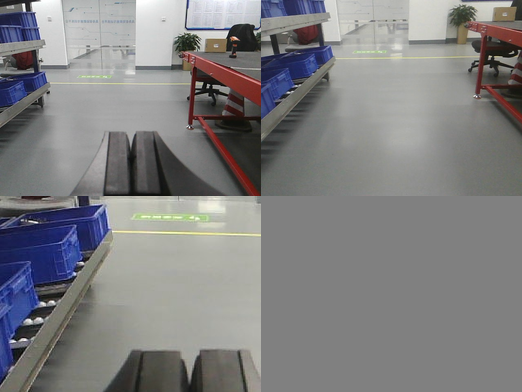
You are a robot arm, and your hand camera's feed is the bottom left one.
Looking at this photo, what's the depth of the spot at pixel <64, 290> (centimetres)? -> 179.4 centimetres
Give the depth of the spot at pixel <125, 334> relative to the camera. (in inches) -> 88.4 inches
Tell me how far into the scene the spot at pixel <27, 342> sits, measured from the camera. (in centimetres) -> 138.7 centimetres
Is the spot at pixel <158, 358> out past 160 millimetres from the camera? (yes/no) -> no
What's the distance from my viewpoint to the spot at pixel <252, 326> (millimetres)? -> 2258 millimetres
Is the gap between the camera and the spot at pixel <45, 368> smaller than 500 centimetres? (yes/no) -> yes
